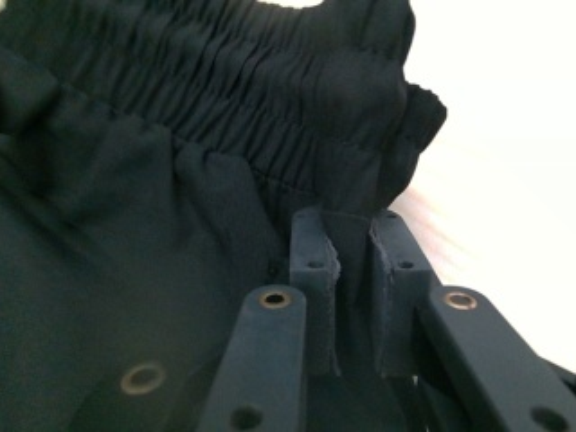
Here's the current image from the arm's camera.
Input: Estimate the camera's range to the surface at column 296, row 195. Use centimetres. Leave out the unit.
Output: 13.8
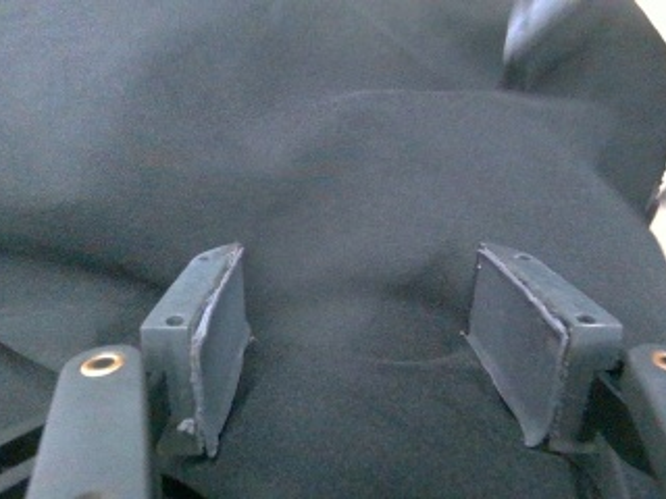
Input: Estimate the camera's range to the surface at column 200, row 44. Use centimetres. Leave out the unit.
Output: 18.8
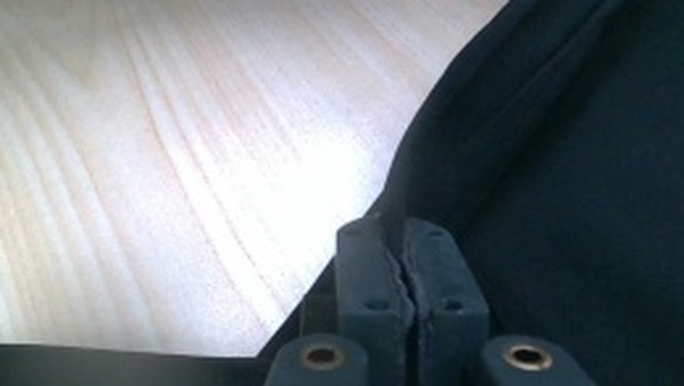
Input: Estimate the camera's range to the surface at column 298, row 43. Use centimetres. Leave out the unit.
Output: 16.5
